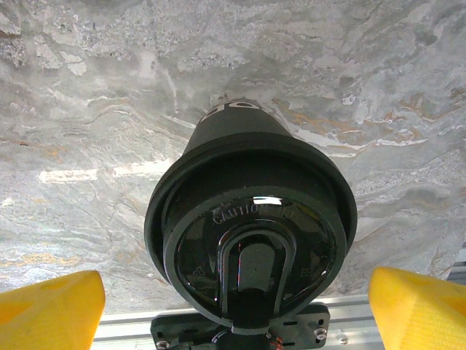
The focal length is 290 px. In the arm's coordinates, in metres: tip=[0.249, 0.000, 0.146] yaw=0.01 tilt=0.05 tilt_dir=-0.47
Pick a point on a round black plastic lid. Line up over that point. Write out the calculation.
Round black plastic lid: at (251, 240)
Where the gripper would land: (235, 266)
Gap right in the image ≈ 0.006 m
Gap up in the image ≈ 0.012 m
Image right, in the arm's axes = (cos(yaw), sin(yaw)) = (cos(0.01), sin(0.01)) = (1.000, 0.010)
Image up, in the arm's axes = (-sin(yaw), cos(yaw)) = (-0.010, 1.000)
Move = gap right · image right + gap up · image up = 0.006 · (1.000, 0.010) + 0.012 · (-0.010, 1.000) = (0.006, 0.012) m
New position = tip + move = (0.249, 0.000) + (0.006, 0.012) = (0.255, 0.012) m
Distance to move = √(0.006² + 0.012²) = 0.013 m
Already lined up (within 0.02 m)? 0.013 < 0.02, so yes
